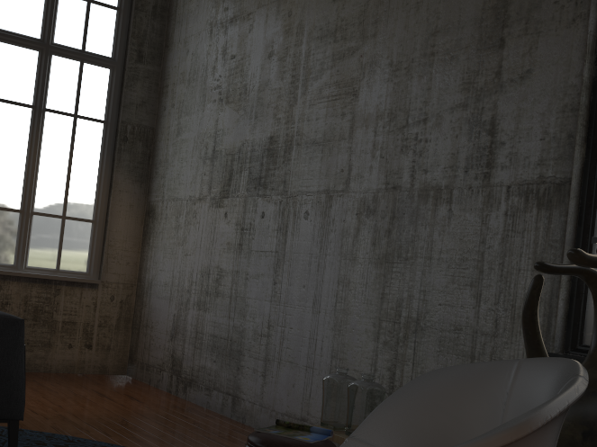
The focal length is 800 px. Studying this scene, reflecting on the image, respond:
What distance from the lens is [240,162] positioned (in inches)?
272

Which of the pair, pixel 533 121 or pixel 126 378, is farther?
pixel 126 378

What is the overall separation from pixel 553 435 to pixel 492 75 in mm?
2734

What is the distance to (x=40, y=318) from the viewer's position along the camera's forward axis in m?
7.74

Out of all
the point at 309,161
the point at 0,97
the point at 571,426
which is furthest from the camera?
the point at 0,97

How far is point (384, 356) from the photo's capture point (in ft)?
16.8

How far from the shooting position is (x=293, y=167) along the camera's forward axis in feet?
20.5

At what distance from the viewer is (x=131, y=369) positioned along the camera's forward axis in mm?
8201

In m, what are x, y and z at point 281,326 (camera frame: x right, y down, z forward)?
(-0.13, 0.79, 6.10)

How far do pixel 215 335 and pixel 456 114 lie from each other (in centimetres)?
305

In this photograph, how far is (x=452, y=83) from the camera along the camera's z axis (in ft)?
16.3

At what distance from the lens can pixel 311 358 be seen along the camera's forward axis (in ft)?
18.8

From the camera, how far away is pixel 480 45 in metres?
4.84

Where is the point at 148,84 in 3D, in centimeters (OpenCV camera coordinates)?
(-159, -146, 842)

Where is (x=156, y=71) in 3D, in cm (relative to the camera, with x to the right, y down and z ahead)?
(-151, -161, 848)

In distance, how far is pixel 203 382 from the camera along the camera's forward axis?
22.8ft

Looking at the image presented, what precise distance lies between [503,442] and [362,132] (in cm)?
365

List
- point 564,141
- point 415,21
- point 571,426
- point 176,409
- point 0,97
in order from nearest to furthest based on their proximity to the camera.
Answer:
point 571,426, point 564,141, point 415,21, point 176,409, point 0,97

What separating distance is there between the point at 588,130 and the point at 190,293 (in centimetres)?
415

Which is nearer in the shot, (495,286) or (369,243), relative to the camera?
(495,286)

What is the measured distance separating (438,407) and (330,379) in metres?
1.68

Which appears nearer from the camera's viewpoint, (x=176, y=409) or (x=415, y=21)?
(x=415, y=21)

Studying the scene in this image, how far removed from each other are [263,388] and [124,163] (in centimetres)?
322
